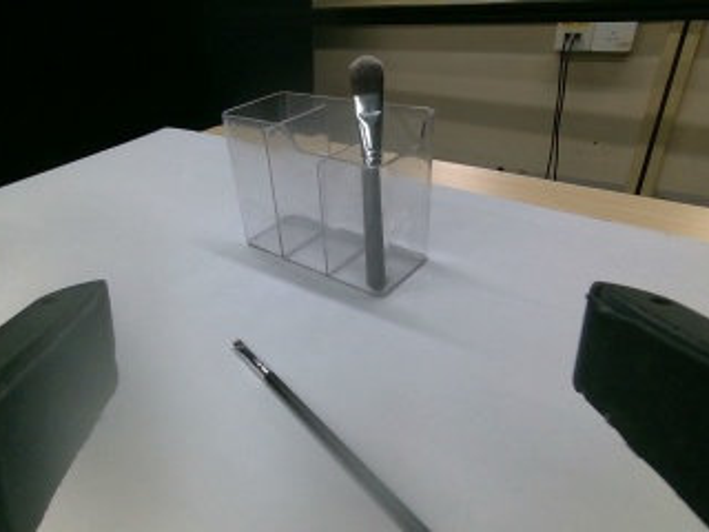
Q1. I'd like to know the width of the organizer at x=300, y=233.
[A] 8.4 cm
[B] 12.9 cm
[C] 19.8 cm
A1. B

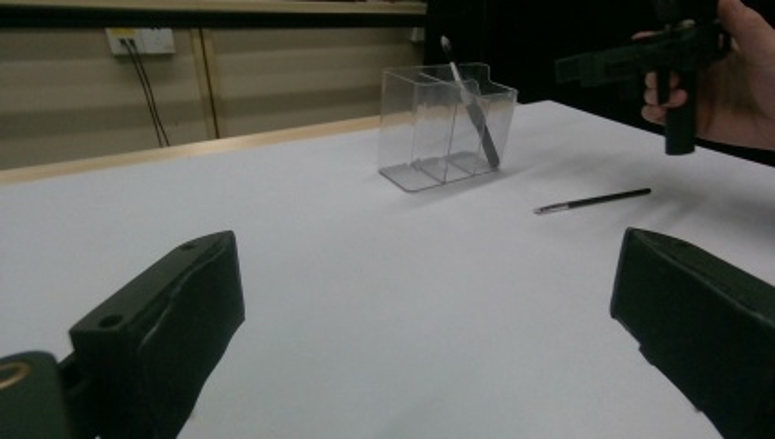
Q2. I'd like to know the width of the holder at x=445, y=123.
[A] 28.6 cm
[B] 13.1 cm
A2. B

